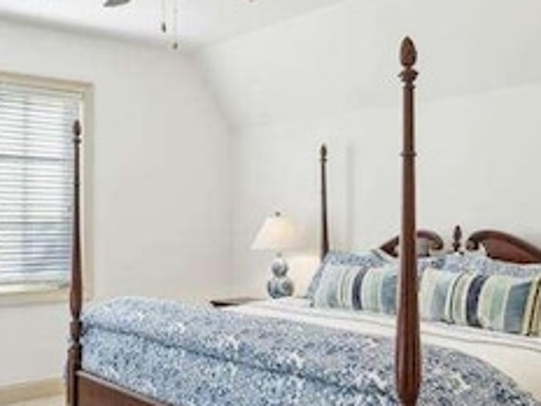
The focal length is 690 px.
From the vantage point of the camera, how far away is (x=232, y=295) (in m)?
6.29

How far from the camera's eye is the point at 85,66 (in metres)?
5.13

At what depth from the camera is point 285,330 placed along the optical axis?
9.70 ft

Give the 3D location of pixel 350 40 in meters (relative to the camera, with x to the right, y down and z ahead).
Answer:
(0.50, -1.09, 4.86)

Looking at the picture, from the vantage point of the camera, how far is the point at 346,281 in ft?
14.8

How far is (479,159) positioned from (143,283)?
2.62 m

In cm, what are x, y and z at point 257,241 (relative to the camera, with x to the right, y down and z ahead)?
(-14, 30, 550)

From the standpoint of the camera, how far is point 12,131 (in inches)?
187

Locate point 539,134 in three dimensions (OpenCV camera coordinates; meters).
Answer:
(1.54, -0.41, 4.57)

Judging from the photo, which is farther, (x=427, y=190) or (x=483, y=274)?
(x=427, y=190)

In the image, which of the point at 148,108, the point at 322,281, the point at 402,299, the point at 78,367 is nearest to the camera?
the point at 402,299

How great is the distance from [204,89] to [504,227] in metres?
2.69

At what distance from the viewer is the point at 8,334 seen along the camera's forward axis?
15.2 ft

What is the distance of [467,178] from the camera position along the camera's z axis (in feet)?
16.0

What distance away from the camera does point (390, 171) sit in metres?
5.24

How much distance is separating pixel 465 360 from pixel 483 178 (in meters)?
2.34

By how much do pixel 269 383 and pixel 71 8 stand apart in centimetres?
292

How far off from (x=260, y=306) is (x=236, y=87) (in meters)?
2.11

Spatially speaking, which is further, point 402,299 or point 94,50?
point 94,50

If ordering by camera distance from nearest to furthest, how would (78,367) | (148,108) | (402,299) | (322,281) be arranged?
(402,299) → (78,367) → (322,281) → (148,108)

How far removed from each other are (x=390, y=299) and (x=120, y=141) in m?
2.42

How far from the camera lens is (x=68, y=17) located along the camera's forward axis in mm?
4613

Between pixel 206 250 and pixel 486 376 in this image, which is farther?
pixel 206 250
